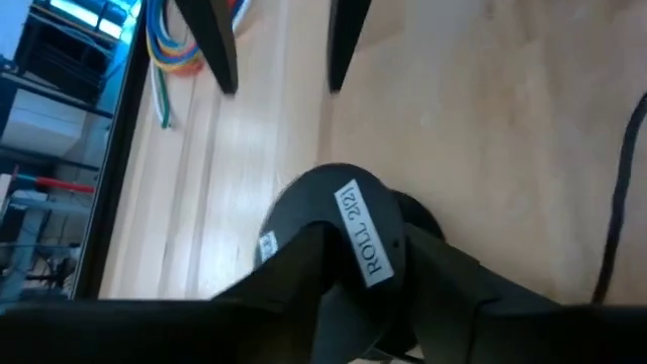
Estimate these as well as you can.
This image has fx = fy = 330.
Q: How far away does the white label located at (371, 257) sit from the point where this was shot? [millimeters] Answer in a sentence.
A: It's 96 millimeters away.
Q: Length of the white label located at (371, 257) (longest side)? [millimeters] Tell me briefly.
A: 33 millimeters.
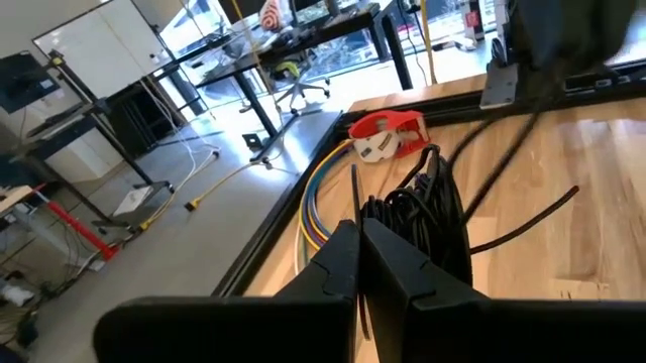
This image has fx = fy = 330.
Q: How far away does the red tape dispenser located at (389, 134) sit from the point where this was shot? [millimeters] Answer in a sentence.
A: It's 551 millimeters away.
